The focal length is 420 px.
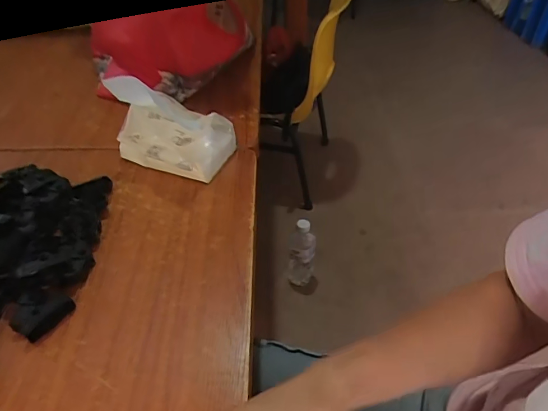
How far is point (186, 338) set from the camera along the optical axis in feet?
1.231

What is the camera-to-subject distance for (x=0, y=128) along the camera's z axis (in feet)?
2.086

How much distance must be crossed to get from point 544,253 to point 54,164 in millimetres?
546

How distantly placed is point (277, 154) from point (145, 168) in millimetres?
682

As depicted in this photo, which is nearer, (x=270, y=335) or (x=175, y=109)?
(x=175, y=109)

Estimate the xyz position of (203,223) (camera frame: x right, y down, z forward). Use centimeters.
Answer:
(-8.1, 2.1, 47.8)

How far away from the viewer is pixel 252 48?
30.34 inches

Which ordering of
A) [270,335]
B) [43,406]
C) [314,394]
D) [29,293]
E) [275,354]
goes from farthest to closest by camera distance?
[270,335] > [275,354] > [29,293] > [43,406] > [314,394]

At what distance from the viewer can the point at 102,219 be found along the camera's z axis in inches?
18.92

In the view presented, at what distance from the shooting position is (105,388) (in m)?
0.343

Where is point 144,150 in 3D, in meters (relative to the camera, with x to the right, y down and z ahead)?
(-0.166, -0.070, 0.536)

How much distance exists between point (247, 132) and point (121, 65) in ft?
0.891

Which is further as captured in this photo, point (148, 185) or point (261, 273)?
point (261, 273)

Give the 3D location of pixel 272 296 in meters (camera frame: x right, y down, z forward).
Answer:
(-0.004, 0.232, 1.065)

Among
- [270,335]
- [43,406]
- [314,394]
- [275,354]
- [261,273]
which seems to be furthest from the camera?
[261,273]

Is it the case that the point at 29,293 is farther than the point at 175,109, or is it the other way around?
the point at 175,109

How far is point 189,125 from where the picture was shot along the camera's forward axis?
49.3 cm

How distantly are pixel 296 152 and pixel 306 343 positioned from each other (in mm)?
550

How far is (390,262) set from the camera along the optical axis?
1.246m

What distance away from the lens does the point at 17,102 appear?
0.680m

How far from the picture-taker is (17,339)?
0.375 metres

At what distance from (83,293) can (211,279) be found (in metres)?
0.124

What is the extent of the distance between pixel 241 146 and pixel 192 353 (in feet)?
0.972
